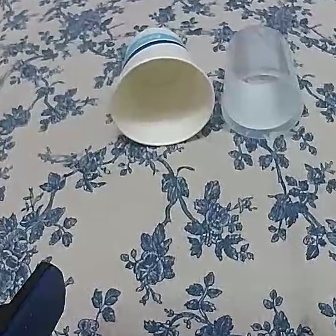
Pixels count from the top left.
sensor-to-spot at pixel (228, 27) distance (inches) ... 15.8
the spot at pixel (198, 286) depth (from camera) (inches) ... 8.2
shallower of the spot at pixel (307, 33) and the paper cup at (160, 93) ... paper cup at (160, 93)
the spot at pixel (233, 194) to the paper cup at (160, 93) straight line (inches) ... 3.3
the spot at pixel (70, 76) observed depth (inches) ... 13.9
